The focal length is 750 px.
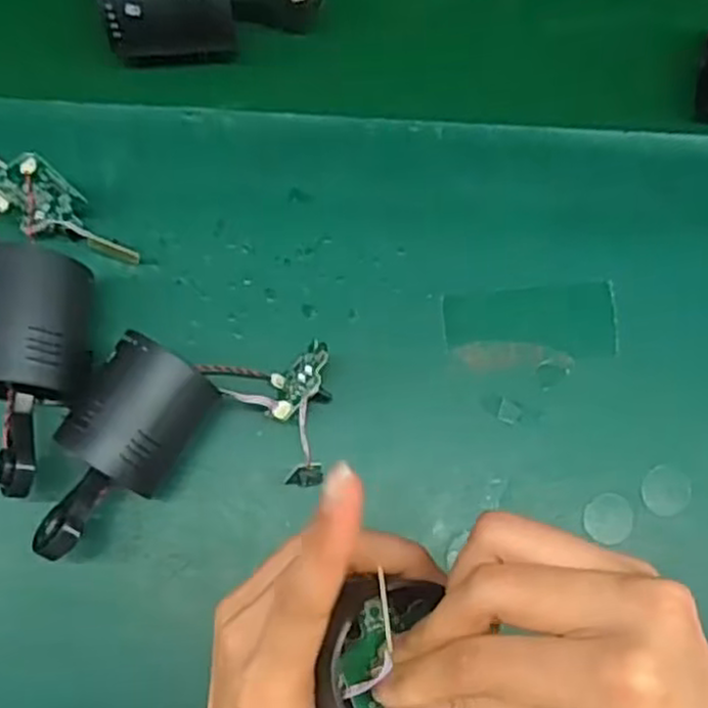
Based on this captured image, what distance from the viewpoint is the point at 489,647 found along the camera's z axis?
0.604ft

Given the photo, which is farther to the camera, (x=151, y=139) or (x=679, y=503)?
(x=151, y=139)

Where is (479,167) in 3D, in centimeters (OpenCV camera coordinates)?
(7.5, -10.1, 47.0)

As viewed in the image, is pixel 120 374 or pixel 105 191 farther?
pixel 105 191

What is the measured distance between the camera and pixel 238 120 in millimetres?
465

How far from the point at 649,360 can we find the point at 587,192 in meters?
0.11

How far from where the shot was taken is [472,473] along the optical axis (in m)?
0.42

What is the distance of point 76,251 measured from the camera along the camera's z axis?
0.43m

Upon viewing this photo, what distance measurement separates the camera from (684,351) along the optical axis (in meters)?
0.44

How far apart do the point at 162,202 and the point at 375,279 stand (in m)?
0.12

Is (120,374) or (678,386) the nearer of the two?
(120,374)

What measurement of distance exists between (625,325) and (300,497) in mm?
214

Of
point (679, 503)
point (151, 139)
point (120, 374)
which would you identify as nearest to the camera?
point (120, 374)

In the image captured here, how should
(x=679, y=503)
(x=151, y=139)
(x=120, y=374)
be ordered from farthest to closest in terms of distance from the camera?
(x=151, y=139) > (x=679, y=503) > (x=120, y=374)

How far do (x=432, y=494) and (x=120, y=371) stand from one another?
0.17m

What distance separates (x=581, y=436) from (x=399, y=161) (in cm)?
18.7

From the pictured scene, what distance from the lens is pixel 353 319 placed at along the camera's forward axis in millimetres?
442

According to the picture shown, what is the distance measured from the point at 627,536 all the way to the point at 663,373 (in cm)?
9.8

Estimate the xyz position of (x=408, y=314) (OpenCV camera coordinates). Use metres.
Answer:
(0.033, -0.018, 0.442)

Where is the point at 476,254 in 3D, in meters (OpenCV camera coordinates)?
(0.072, -0.052, 0.453)

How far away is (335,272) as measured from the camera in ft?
1.47

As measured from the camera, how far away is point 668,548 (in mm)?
408

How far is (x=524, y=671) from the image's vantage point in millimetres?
177
